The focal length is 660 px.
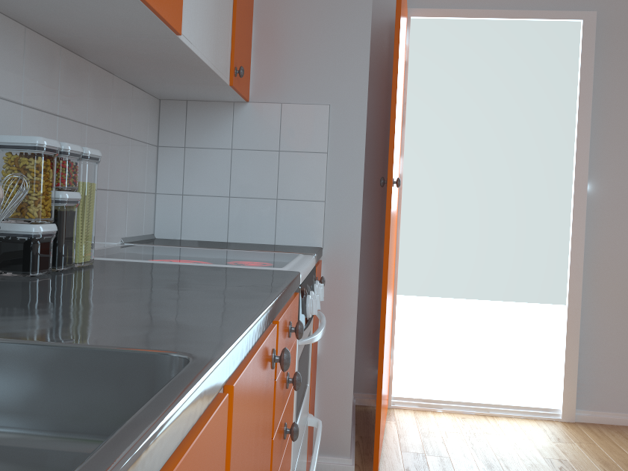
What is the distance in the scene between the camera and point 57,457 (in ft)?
2.20

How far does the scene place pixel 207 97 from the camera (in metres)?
2.48

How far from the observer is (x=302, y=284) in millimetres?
1661

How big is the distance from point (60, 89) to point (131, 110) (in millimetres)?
544

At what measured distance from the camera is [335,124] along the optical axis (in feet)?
8.32

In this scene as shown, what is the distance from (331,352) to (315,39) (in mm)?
1207

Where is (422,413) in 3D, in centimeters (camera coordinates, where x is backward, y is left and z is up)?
(-339, -54, -90)

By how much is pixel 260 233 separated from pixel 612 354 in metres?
2.00

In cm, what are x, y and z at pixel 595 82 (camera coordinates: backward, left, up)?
(-335, -141, 77)

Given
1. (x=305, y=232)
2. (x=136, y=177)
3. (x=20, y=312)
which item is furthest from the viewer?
(x=305, y=232)

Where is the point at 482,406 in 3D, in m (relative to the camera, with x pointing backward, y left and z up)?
(-3.45, -0.86, -0.87)

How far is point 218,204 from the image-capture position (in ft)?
8.45

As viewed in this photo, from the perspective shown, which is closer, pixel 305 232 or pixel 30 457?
pixel 30 457

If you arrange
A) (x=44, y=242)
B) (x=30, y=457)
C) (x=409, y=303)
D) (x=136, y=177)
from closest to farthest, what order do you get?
(x=30, y=457) → (x=44, y=242) → (x=136, y=177) → (x=409, y=303)

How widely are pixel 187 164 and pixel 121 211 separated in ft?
1.41

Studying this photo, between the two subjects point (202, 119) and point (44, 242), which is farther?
point (202, 119)

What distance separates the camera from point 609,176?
3.37 metres

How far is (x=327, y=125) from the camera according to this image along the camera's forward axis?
253 cm

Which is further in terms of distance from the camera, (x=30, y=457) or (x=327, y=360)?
(x=327, y=360)

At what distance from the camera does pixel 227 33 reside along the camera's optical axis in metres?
2.13

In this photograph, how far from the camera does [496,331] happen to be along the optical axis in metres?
12.1

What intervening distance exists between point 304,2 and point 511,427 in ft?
7.22

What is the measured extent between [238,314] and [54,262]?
22.5 inches
